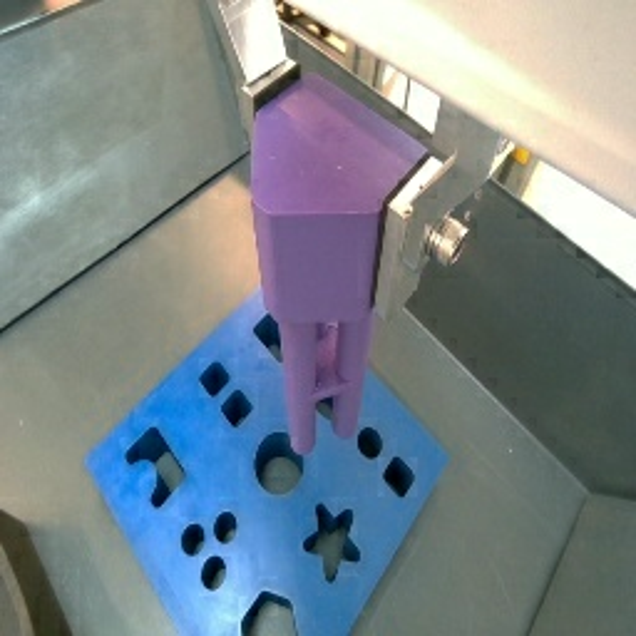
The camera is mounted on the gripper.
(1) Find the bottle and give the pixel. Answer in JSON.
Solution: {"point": null}
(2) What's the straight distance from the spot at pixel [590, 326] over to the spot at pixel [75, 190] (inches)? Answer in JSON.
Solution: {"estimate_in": 21.2}
